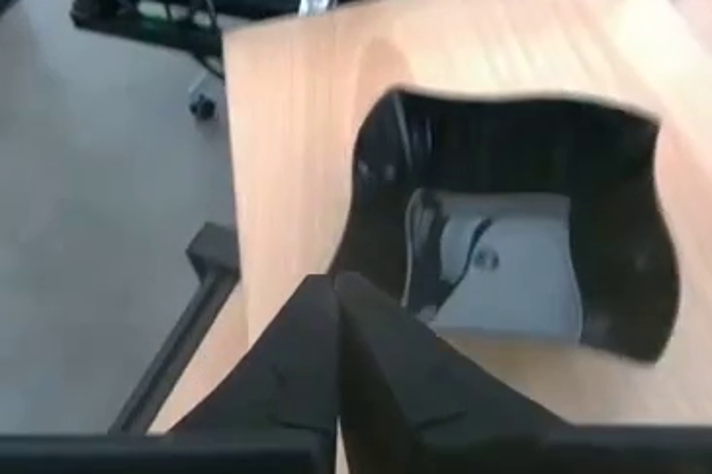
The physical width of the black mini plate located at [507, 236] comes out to 93 mm.
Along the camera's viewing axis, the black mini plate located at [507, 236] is 201 mm out.
